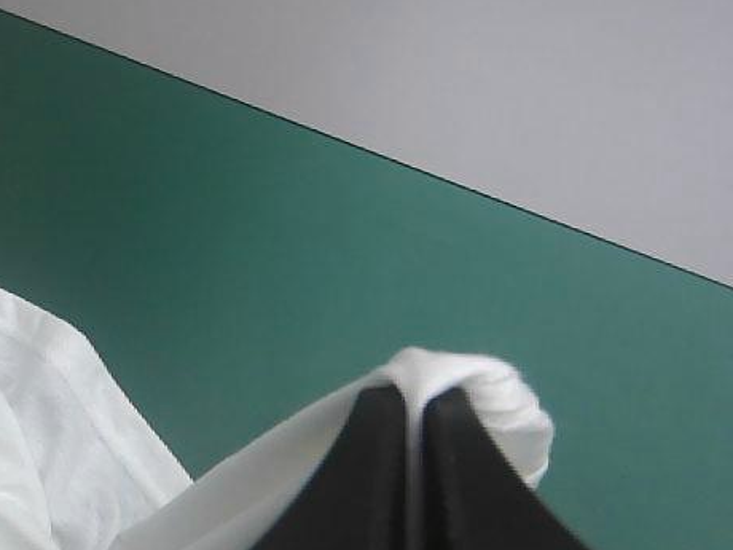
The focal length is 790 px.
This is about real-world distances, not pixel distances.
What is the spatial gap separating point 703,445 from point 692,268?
134 millimetres

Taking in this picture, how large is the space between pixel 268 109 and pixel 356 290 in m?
0.162

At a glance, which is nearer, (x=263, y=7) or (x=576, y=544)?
(x=576, y=544)

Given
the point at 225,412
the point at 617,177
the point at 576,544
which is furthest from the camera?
the point at 617,177

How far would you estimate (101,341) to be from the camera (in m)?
0.469

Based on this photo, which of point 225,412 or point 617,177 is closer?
point 225,412

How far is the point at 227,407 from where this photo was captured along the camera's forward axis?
18.16 inches

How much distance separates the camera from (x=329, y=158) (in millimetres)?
563

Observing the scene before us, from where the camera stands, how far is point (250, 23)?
24.41 inches

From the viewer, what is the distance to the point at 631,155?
2.006 feet

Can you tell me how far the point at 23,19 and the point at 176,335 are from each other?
284mm

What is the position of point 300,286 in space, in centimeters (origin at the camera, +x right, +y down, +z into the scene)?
(-4.2, 0.7, 50.7)

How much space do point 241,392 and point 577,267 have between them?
246 millimetres

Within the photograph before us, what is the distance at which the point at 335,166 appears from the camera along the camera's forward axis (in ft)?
1.838

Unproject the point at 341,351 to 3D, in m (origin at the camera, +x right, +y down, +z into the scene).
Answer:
(-0.015, 0.047, 0.489)

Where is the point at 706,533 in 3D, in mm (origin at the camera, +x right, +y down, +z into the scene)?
(199, 151, 464)

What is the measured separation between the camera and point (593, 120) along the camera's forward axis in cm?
62.4

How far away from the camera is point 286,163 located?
555 mm

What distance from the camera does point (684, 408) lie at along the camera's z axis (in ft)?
1.647

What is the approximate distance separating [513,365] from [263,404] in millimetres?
158

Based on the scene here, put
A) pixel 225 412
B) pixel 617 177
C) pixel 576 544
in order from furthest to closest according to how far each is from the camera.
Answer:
pixel 617 177, pixel 225 412, pixel 576 544

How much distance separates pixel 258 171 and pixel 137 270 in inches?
4.29

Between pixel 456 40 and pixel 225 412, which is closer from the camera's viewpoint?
pixel 225 412
